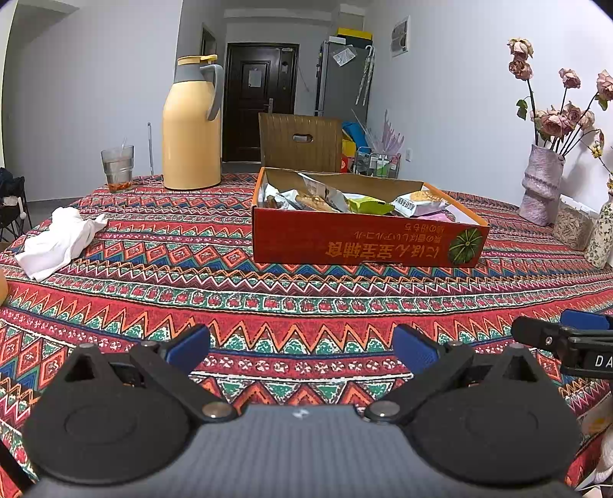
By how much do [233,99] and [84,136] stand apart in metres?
2.649

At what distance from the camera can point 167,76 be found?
81.81 inches

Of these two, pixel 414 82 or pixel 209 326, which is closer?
pixel 209 326

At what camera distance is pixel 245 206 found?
51.1cm

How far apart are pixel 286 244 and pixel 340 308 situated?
0.100m

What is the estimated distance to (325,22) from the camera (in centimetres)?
348.7

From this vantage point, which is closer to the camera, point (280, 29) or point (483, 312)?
point (483, 312)

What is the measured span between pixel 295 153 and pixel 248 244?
3.033ft

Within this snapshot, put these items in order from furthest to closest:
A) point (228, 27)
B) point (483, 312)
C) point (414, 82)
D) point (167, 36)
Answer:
1. point (228, 27)
2. point (167, 36)
3. point (414, 82)
4. point (483, 312)

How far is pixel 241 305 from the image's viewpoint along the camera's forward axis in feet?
0.873

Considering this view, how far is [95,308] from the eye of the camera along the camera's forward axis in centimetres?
22.9

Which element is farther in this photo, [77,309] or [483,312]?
[483,312]

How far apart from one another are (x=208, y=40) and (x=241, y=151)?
2045mm

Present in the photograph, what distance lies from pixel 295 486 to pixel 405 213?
36.9 centimetres

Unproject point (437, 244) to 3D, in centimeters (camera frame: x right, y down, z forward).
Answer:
(17.6, -1.4, 34.3)

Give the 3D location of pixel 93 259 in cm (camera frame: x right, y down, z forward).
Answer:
(-27.7, 0.5, 30.8)

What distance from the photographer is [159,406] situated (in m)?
0.055

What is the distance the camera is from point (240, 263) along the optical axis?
1.090ft

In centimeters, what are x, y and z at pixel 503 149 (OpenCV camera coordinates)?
(85.7, -45.6, 93.9)

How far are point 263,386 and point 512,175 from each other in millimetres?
1212

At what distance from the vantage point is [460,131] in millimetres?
1241

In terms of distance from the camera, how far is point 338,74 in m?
2.605

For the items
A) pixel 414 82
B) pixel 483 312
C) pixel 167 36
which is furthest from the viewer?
pixel 167 36
